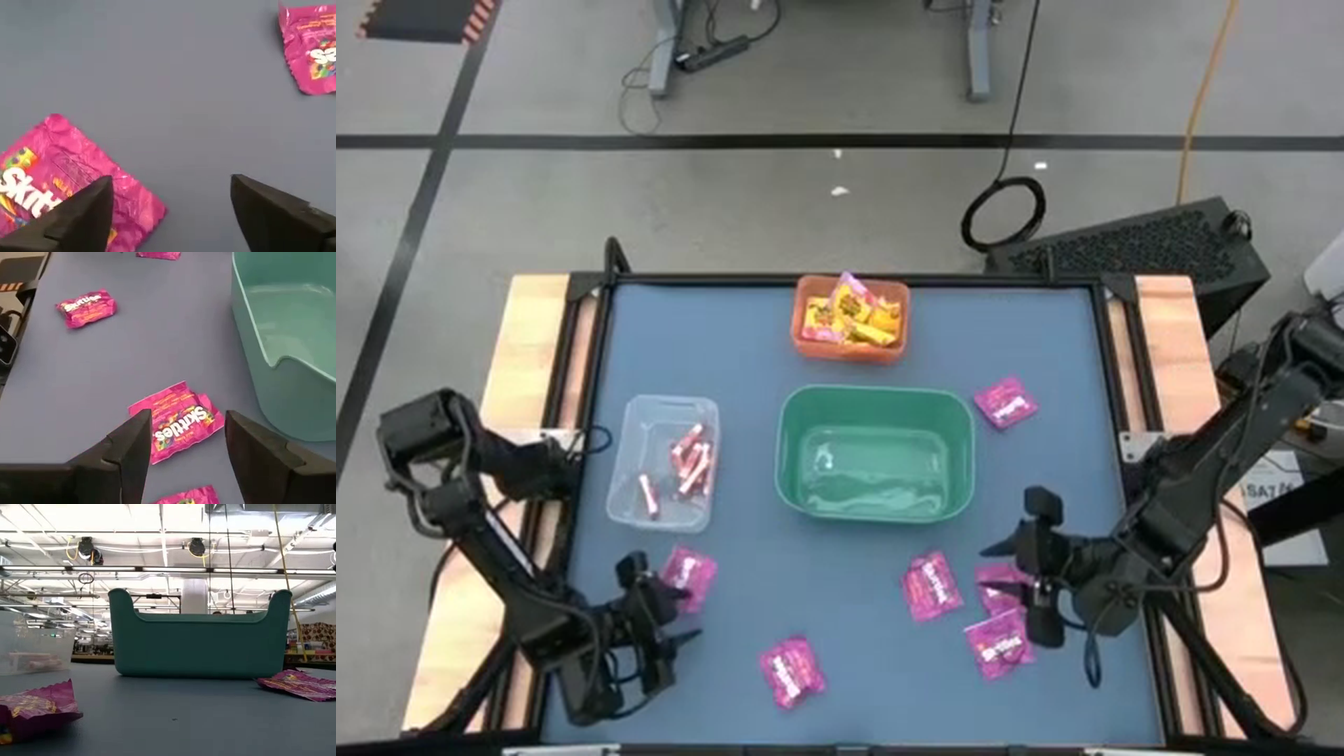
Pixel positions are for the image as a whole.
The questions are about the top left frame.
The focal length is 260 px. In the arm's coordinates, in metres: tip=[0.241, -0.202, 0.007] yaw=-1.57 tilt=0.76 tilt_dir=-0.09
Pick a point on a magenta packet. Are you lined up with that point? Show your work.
Magenta packet: pixel (49, 193)
Spot straight below the gripper: (162, 200)
Error right in the picture ≈ -0.058 m
Error up in the picture ≈ 0.003 m
Picture right, in the arm's axes = (cos(yaw), sin(yaw)) = (cos(-1.57), sin(-1.57)) = (0.001, -1.000)
Picture up, in the arm's axes = (-sin(yaw), cos(yaw)) = (1.000, 0.001)
Move = error right × picture right + error up × picture up = -0.058 × (0.001, -1.000) + 0.003 × (1.000, 0.001) = (0.003, 0.058) m
Target = tip + move = (0.241, -0.202) + (0.003, 0.058) = (0.244, -0.144) m
Distance to move = √(0.003² + 0.058²) = 0.058 m
Lined up (within 0.02 m)? 0.058 ≥ 0.02, so no
